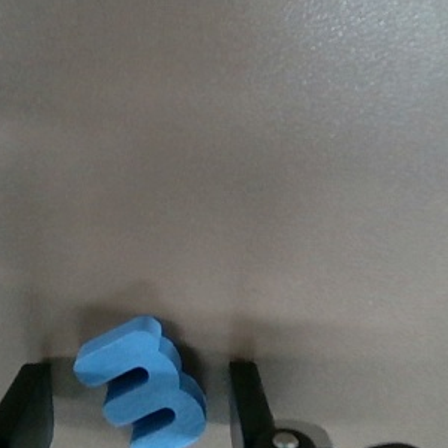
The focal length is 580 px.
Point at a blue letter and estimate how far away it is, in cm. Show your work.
Position in the image: (141, 389)
Edges: (106, 332), (184, 446)
Size in the image = sqrt((184 - 106)^2 + (446 - 332)^2) = 138 px
Real size ≈ 3.6 cm
Depth = focal length * real size / size in the image = 580 * 3.6 / 138 = 15.1 cm
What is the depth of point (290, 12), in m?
0.130
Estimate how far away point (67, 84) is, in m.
0.135
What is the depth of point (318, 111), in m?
0.135
